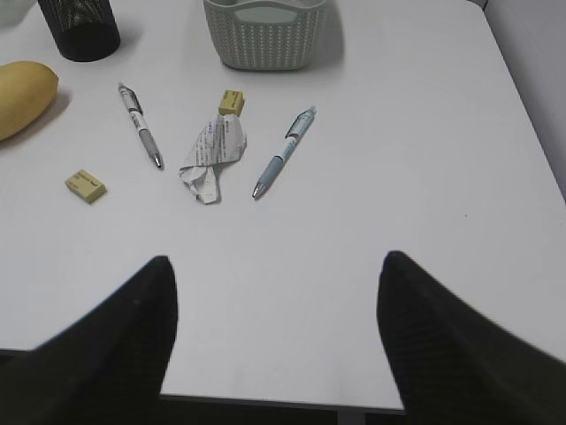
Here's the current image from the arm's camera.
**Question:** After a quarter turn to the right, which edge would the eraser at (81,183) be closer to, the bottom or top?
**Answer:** top

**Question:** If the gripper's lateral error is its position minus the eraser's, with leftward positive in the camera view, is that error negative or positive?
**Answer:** negative

